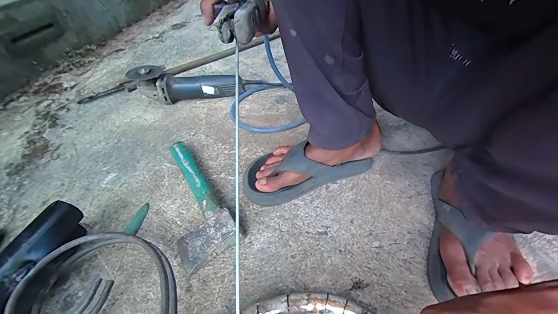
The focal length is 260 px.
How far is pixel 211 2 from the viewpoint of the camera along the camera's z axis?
0.298 meters

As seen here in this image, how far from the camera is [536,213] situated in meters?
0.191

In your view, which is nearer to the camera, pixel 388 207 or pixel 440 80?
pixel 440 80

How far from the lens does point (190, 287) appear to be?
347 millimetres

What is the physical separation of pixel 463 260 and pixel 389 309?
0.108m

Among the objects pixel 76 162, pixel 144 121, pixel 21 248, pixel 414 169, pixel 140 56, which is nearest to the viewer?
pixel 21 248

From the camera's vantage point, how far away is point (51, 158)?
553mm

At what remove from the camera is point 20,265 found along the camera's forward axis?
11.75 inches

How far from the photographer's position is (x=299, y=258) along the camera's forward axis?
371mm

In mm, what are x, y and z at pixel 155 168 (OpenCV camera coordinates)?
(-250, 22, 519)

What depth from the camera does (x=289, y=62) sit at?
317 millimetres

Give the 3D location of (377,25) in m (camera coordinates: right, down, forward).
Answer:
(0.120, -0.160, 0.312)

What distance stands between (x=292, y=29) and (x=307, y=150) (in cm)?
19.8

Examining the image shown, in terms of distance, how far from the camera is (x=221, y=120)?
0.637 metres

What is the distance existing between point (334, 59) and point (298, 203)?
0.237m

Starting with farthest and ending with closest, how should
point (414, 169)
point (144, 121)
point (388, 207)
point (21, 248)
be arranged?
point (144, 121), point (414, 169), point (388, 207), point (21, 248)

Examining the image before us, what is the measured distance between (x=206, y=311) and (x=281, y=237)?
0.139m

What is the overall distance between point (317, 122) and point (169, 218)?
29.2 centimetres

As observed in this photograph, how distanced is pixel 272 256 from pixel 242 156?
0.226 m

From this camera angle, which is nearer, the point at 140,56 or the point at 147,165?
the point at 147,165

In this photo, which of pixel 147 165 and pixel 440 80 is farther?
pixel 147 165

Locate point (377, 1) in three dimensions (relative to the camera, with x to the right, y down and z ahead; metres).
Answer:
(0.111, -0.176, 0.290)

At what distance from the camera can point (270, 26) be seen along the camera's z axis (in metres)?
0.341
